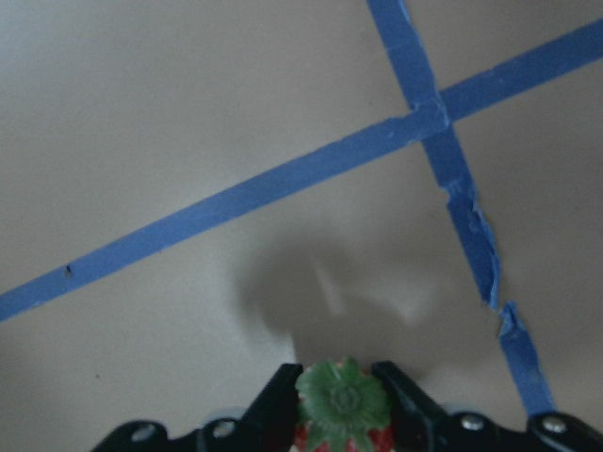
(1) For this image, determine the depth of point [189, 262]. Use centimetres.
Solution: Around 15.3 cm.
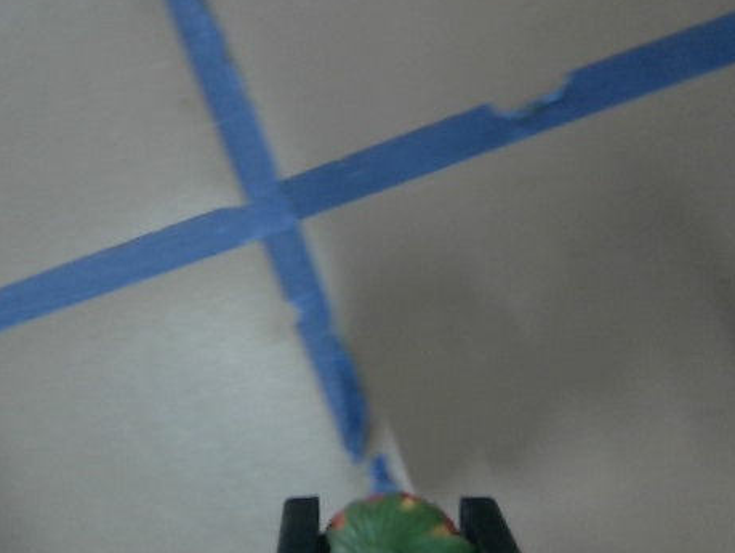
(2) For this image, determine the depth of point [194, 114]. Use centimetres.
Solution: Around 16.5 cm.
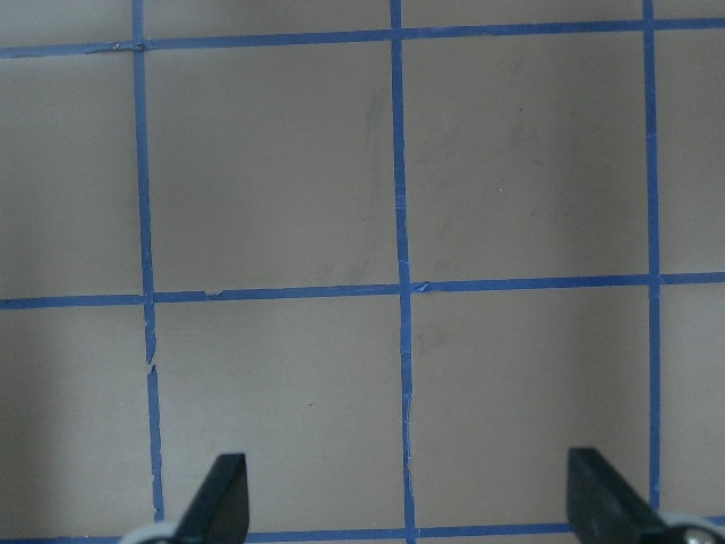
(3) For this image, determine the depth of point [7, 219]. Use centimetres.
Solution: Around 49.8 cm.
